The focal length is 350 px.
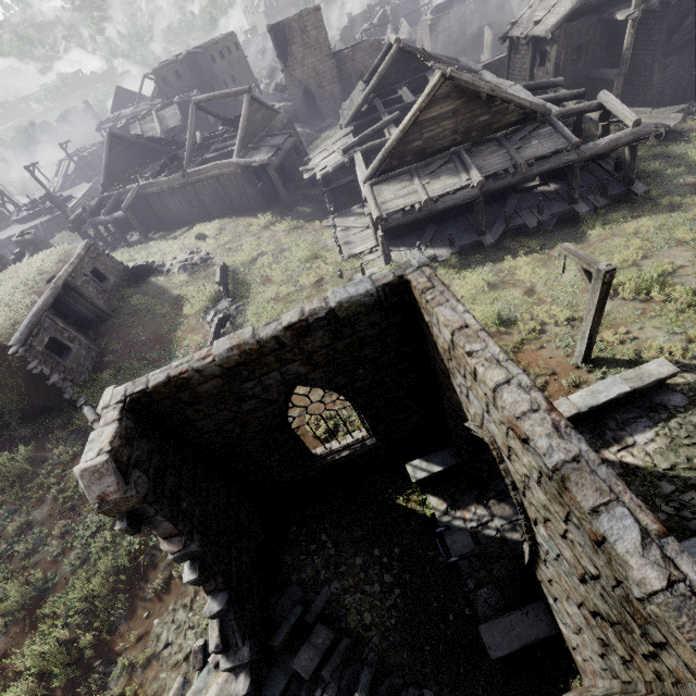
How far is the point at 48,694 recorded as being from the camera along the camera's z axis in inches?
295

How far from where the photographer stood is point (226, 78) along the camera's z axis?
4666 centimetres

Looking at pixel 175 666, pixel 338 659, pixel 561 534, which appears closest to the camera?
pixel 561 534

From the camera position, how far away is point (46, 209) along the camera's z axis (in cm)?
4044

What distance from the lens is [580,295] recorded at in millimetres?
12281

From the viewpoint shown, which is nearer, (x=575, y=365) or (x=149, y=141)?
(x=575, y=365)

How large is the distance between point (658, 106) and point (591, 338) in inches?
952

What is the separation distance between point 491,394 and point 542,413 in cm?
63

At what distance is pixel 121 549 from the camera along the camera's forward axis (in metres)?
9.35

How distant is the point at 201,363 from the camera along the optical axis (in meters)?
5.86

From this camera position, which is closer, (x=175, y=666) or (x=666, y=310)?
(x=175, y=666)

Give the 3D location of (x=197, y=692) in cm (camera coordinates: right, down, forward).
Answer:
(-289, 661, 669)

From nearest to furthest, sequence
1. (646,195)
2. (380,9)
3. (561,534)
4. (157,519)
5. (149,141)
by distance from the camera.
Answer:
(561,534), (157,519), (646,195), (149,141), (380,9)

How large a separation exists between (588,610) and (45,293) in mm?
19181

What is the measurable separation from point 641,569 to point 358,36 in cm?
9896

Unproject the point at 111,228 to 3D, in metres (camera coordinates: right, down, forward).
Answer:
(-22.66, -11.41, 33.34)

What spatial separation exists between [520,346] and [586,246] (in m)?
6.59

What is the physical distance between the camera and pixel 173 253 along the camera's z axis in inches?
886

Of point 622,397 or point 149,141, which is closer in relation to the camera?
point 622,397

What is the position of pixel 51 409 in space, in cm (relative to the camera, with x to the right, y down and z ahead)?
(-1112, 231, 1306)

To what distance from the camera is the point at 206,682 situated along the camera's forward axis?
6809 mm

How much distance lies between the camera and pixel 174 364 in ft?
19.8

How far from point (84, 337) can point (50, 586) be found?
10.1m
